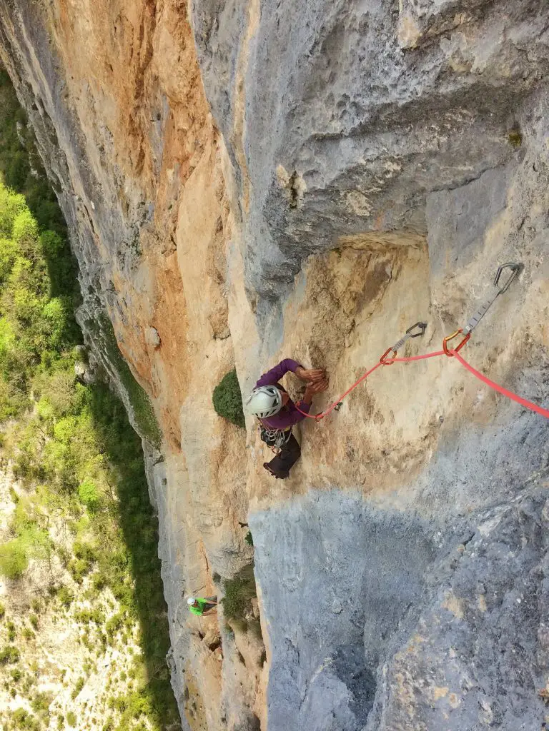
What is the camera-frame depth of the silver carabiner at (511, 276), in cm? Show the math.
Opposite edges: (522, 263), (497, 294)
Actual size across the line of sight ~ 24.3 cm
Apparent size = sqrt((522 - 497)**2 + (294 - 263)**2) = 40 px
Focal length ~ 590 px
Depth = focal length * actual size / apparent size = 590 * 24.3 / 40 = 358.4 cm
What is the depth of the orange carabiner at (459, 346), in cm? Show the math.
Opposite edges: (443, 352), (466, 329)
Actual size across the line of sight ~ 21.9 cm
Apparent size = sqrt((466 - 443)**2 + (352 - 329)**2) = 33 px
Depth = focal length * actual size / apparent size = 590 * 21.9 / 33 = 391.5 cm
